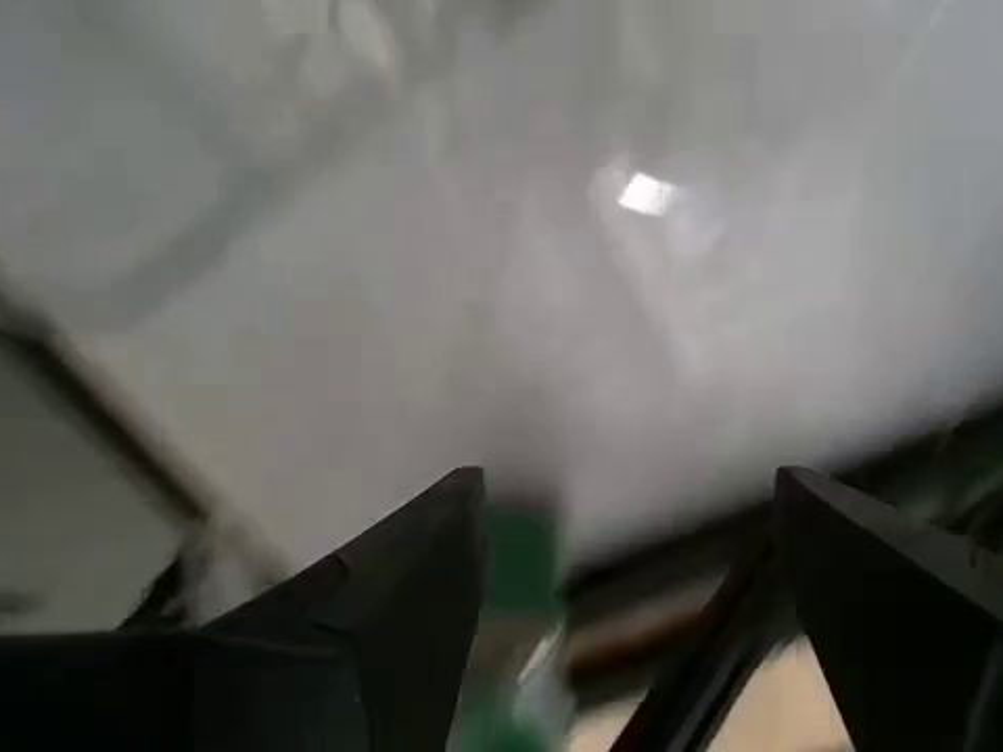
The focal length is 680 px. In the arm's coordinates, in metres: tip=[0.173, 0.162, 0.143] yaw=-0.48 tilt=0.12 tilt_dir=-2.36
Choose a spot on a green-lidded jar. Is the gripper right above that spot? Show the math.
Green-lidded jar: pixel (517, 575)
Where the gripper would land: (621, 238)
Error right in the image ≈ -0.035 m
Error up in the image ≈ -0.108 m
Image right, in the arm's axes = (cos(yaw), sin(yaw)) = (cos(-0.48), sin(-0.48)) = (0.887, -0.462)
Image up, in the arm's axes = (-sin(yaw), cos(yaw)) = (0.462, 0.887)
Move = error right · image right + error up · image up = -0.035 · (0.887, -0.462) + (-0.108) · (0.462, 0.887) = (-0.081, -0.080) m
Target = tip + move = (0.173, 0.162) + (-0.081, -0.080) = (0.092, 0.082) m
Length of the move = √((-0.081)² + (-0.080)²) = 0.114 m
Lined up (within 0.02 m)? 0.114 ≥ 0.02, so no
